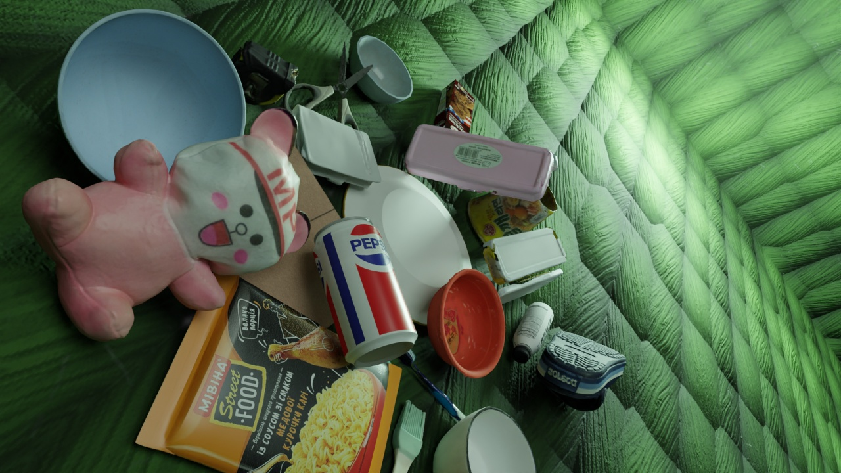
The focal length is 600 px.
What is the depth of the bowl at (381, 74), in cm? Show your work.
Endpoints: (378, 38), (378, 103)
Real size ≈ 9.4 cm
Size in pixels = 103 − 38 = 65 px
Distance from the camera = focal length × real size ÷ size in pixels = 600 × 9.4 ÷ 65 = 86.8 cm
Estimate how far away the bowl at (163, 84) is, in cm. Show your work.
Endpoints: (56, 96), (244, 96)
Real size ≈ 16.0 cm
Size in pixels = 244 − 56 = 188 px
Distance from the camera = focal length × real size ÷ size in pixels = 600 × 16.0 ÷ 188 = 51.1 cm
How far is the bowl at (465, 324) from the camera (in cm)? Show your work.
Endpoints: (467, 269), (467, 377)
Real size ≈ 13.2 cm
Size in pixels = 377 − 269 = 108 px
Distance from the camera = focal length × real size ÷ size in pixels = 600 × 13.2 ÷ 108 = 73.3 cm
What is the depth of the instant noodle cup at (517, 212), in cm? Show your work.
Endpoints: (469, 221), (554, 197)
Real size ≈ 13.4 cm
Size in pixels = √((554 − 469)² + (221 − 197)²) = 88 px
Distance from the camera = focal length × real size ÷ size in pixels = 600 × 13.4 ÷ 88 = 91.4 cm
